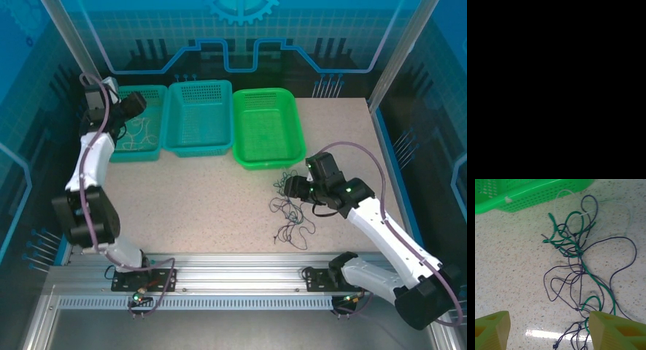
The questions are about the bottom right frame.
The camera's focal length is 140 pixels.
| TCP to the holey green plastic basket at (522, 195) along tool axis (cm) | 13.4 |
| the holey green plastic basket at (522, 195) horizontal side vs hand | left |
